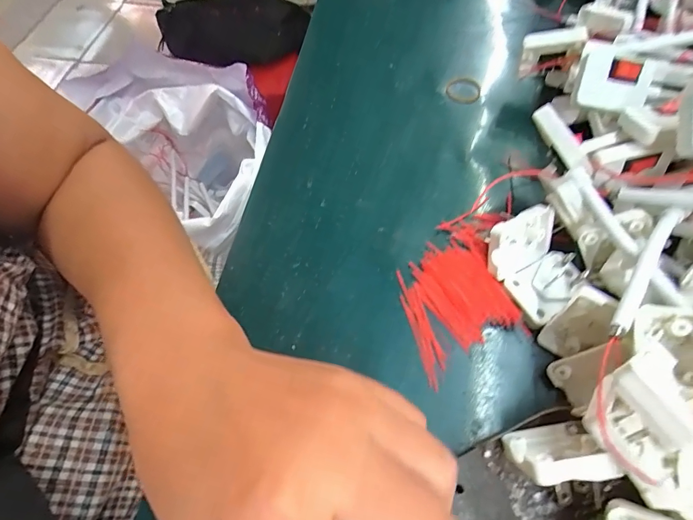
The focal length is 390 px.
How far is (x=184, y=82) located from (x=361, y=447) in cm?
64.8

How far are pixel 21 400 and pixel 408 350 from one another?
0.239 metres

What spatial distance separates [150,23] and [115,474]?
104.57 inches

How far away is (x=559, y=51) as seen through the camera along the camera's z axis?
0.318m

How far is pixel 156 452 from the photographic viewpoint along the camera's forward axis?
14.2cm

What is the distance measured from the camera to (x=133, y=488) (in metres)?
0.285

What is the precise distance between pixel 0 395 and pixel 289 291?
0.544ft

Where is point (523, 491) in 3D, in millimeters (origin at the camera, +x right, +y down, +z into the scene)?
(92, 121, 206)

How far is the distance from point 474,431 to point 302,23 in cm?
67.9

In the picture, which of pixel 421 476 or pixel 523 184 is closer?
pixel 421 476

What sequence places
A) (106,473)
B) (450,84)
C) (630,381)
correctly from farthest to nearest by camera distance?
1. (450,84)
2. (106,473)
3. (630,381)

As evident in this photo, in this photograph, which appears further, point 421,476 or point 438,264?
point 438,264

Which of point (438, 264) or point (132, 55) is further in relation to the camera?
point (132, 55)

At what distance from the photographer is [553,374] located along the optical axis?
23.5 centimetres

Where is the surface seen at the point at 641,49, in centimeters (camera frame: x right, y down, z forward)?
(22.9, -16.3, 30.7)

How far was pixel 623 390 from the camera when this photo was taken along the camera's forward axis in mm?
163

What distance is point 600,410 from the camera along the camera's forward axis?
0.556 ft

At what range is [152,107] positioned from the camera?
609 mm

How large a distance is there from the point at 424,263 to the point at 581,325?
102 mm

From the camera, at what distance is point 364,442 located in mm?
135

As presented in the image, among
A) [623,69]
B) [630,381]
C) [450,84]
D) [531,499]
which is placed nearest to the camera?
[630,381]

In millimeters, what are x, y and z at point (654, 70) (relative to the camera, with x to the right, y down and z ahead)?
(219, -135, 281)

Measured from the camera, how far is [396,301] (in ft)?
0.881
